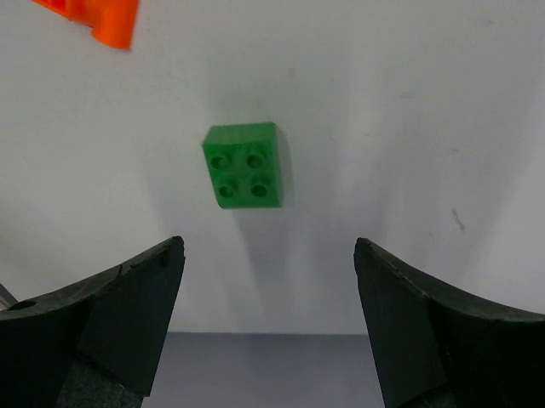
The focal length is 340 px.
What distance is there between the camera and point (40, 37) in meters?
0.145

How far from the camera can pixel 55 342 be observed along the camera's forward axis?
0.214 feet

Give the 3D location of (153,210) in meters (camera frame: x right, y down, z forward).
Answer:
(-0.076, 0.005, 0.203)

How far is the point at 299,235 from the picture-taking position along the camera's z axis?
0.674 feet

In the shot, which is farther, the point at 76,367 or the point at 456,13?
the point at 456,13

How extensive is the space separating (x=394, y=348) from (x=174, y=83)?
0.138 metres

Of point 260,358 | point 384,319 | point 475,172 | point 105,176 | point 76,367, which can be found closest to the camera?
point 76,367

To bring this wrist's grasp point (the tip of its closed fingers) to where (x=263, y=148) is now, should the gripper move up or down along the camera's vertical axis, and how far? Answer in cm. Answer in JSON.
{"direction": "up", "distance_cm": 4.3}

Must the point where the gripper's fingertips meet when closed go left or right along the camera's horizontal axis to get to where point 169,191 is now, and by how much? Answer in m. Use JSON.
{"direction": "left", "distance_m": 0.058}

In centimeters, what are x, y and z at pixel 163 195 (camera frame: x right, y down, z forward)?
(-6.7, -0.4, 19.5)

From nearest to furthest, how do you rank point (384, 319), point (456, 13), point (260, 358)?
point (384, 319)
point (456, 13)
point (260, 358)

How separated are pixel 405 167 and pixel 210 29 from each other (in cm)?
11.2

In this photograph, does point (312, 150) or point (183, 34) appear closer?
point (183, 34)

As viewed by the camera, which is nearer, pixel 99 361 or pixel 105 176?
pixel 99 361

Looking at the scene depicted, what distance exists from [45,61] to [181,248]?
0.348ft

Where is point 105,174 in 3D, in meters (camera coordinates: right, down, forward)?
(-0.099, -0.016, 0.189)

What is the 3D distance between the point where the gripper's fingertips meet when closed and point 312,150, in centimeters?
5.3

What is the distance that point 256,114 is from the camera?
0.158 metres

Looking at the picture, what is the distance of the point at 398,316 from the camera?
9.1 cm

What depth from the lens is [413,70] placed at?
0.459ft

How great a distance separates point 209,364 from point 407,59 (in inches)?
11.50

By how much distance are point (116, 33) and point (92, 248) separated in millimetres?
152

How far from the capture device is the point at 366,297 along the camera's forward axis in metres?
0.125

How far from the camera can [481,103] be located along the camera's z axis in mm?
146

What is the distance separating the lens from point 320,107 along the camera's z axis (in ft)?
0.504

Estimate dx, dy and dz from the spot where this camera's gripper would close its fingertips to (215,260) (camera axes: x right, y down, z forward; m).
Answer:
(-0.037, 0.021, 0.077)

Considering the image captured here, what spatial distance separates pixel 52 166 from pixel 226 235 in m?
0.107
